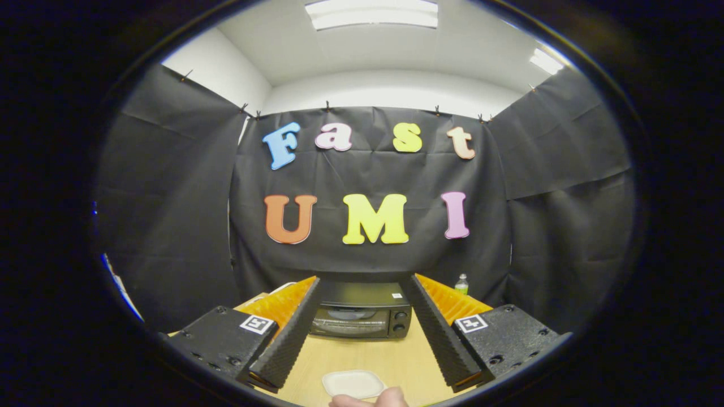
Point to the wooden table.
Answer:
(367, 353)

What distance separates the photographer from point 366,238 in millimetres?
974

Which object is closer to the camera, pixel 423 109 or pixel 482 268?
pixel 482 268

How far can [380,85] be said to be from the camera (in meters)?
1.763

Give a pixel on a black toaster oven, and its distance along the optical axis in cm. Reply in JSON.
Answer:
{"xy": [361, 314], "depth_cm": 47.3}

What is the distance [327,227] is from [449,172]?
0.832m

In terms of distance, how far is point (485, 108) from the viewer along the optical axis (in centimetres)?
156.5

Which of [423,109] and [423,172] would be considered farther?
[423,109]

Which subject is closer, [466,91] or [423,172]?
[423,172]

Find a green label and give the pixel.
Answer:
(463,289)

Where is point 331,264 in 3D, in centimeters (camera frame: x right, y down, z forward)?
(-18.4, 32.1, 92.4)

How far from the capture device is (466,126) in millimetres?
1146

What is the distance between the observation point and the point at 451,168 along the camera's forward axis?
1.067 metres

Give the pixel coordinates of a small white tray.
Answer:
[352,383]

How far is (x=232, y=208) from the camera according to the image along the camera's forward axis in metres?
0.963

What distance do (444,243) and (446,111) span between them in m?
1.224

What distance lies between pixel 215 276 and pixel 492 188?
183.5 centimetres

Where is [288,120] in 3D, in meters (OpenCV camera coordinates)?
(-0.597, -0.791, 1.156)

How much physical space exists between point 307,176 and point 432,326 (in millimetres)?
1107

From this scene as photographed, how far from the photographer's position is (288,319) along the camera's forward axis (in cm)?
8.0

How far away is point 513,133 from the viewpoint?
33.33 inches
